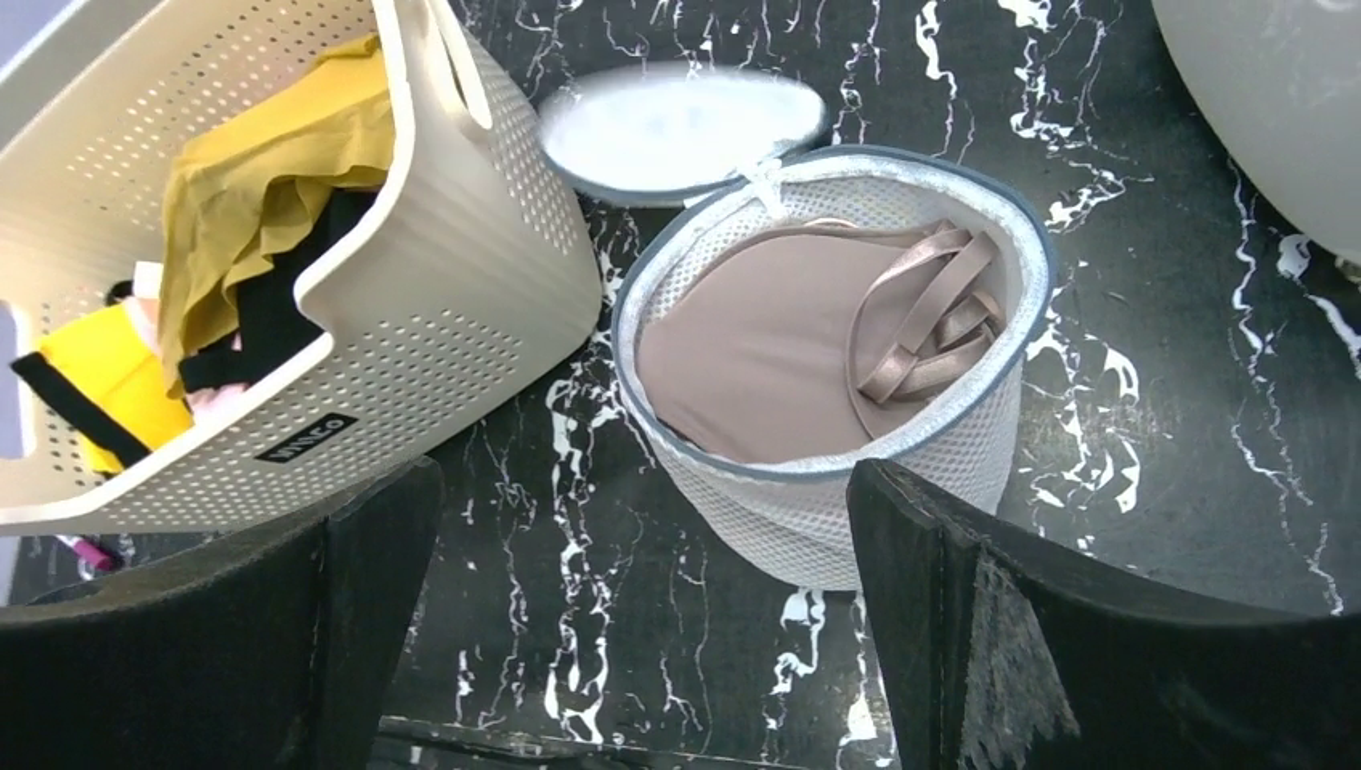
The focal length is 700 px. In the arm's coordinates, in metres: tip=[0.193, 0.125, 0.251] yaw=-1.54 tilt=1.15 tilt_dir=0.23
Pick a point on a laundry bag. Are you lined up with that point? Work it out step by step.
Laundry bag: pixel (729, 121)
Spot straight below the gripper: (788, 507)
Offset right in the picture ≈ -0.030 m
Offset up in the picture ≈ 0.196 m
Picture right, in the arm's axes = (cos(yaw), sin(yaw)) = (cos(-1.54), sin(-1.54)) = (0.031, -1.000)
Picture up, in the arm's axes = (-sin(yaw), cos(yaw)) = (1.000, 0.031)
Move = offset right × picture right + offset up × picture up = -0.030 × (0.031, -1.000) + 0.196 × (1.000, 0.031) = (0.195, 0.036) m
New position = tip + move = (0.193, 0.125) + (0.195, 0.036) = (0.388, 0.161) m
Length of the move = √(0.195² + 0.036²) = 0.198 m
Lined up (within 0.02 m)? 0.198 ≥ 0.02, so no
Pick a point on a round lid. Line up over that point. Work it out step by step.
Round lid: pixel (654, 132)
Spot straight below the gripper: (788, 507)
Offset right in the picture ≈ -0.069 m
Offset up in the picture ≈ 0.196 m
Picture right, in the arm's axes = (cos(yaw), sin(yaw)) = (cos(-1.54), sin(-1.54)) = (0.031, -1.000)
Picture up, in the arm's axes = (-sin(yaw), cos(yaw)) = (1.000, 0.031)
Move = offset right × picture right + offset up × picture up = -0.069 × (0.031, -1.000) + 0.196 × (1.000, 0.031) = (0.194, 0.075) m
New position = tip + move = (0.193, 0.125) + (0.194, 0.075) = (0.387, 0.200) m
Length of the move = √(0.194² + 0.075²) = 0.208 m
Already lined up (within 0.02 m)? 0.208 ≥ 0.02, so no
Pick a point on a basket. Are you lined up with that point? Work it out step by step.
Basket: pixel (772, 506)
Spot straight below the gripper: (788, 507)
Offset right in the picture ≈ -0.007 m
Offset up in the picture ≈ 0.001 m
Picture right, in the arm's axes = (cos(yaw), sin(yaw)) = (cos(-1.54), sin(-1.54)) = (0.031, -1.000)
Picture up, in the arm's axes = (-sin(yaw), cos(yaw)) = (1.000, 0.031)
Move = offset right × picture right + offset up × picture up = -0.007 × (0.031, -1.000) + 0.001 × (1.000, 0.031) = (0.001, 0.007) m
New position = tip + move = (0.193, 0.125) + (0.001, 0.007) = (0.194, 0.132) m
Length of the move = √(0.001² + 0.007²) = 0.007 m
Lined up (within 0.02 m)? 0.007 < 0.02, so yes
